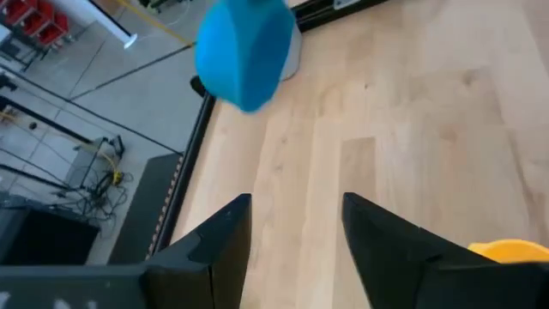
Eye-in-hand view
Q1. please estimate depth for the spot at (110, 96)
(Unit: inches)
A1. Its depth is about 137.4 inches.

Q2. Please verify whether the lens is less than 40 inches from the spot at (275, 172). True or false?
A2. True.

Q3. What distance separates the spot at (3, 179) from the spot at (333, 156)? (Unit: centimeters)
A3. The distance is about 307.4 centimeters.

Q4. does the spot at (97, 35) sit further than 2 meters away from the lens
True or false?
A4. True.

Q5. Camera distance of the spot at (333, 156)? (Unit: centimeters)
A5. About 39.6 centimeters.

